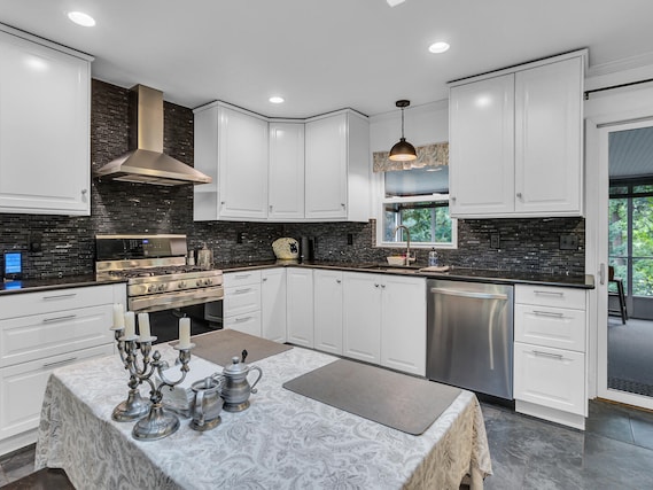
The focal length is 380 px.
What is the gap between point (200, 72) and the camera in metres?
2.92

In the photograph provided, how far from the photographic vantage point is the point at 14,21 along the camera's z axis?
220 cm

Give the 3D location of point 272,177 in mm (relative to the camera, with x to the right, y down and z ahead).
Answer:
(-577, -722, 4021)

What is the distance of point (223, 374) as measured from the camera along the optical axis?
107 cm

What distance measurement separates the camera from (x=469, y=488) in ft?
3.72

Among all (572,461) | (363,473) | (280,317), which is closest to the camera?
(363,473)

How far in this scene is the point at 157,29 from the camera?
7.50 feet

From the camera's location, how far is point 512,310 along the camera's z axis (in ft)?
8.59

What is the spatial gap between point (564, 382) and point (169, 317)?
9.15 feet

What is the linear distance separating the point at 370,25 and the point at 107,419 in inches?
92.2

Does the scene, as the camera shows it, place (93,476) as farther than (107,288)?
No

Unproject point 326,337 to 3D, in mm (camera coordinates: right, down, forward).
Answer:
(-1, 912, 3695)

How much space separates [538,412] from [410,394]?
1999mm

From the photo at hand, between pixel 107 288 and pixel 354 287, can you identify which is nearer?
pixel 107 288

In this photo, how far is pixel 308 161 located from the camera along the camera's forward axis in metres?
4.03

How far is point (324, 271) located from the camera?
369 centimetres

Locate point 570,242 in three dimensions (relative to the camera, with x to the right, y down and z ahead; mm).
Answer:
(1890, -17, 2939)

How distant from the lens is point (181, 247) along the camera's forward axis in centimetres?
357

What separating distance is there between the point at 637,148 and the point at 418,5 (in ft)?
6.71

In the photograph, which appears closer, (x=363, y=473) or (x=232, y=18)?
(x=363, y=473)

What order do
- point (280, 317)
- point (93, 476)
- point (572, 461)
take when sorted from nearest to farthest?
point (93, 476) → point (572, 461) → point (280, 317)

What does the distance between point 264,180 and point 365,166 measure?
3.56 ft

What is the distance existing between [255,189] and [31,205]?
1917 mm
